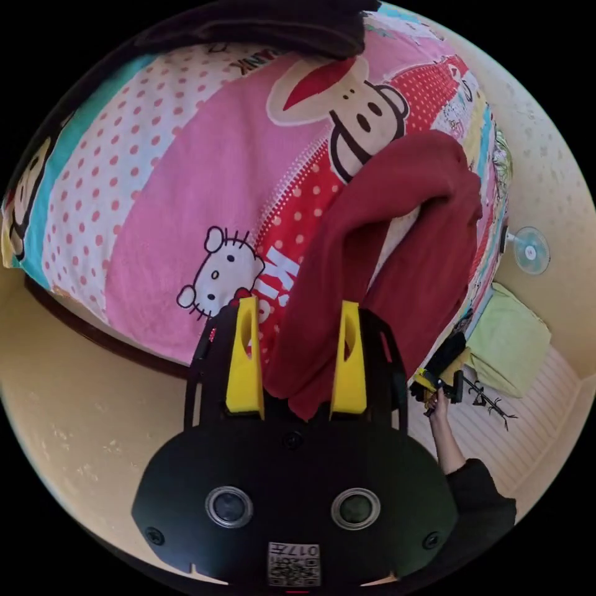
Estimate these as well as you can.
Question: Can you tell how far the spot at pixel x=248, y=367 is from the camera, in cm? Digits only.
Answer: 7.5

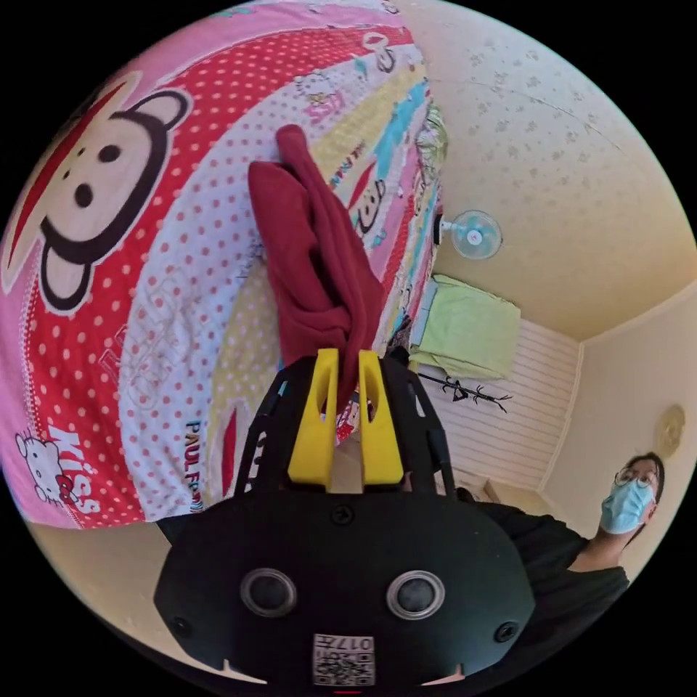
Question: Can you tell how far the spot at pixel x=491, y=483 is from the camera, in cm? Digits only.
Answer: 186.5

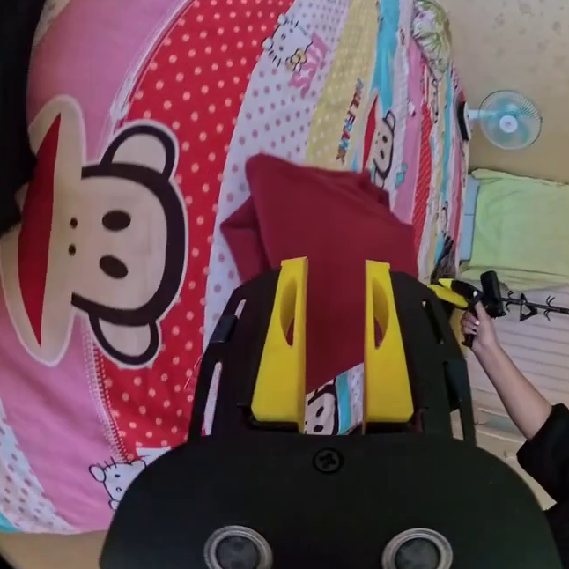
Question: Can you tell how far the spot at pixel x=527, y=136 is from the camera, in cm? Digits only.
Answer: 69.7

